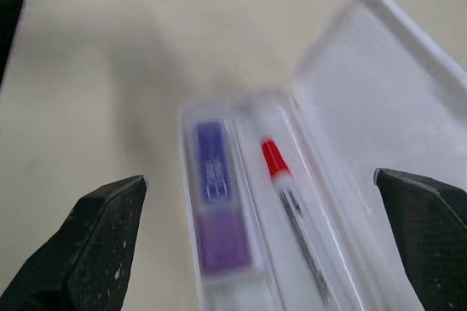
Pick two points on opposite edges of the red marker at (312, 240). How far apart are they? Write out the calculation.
Real size ≈ 1.3 cm
Endpoints: (299, 247), (320, 237)
Size in the image = √((320 - 299)² + (247 - 237)²) = 23 px
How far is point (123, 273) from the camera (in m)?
0.082
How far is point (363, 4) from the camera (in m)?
0.204
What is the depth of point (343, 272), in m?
0.190
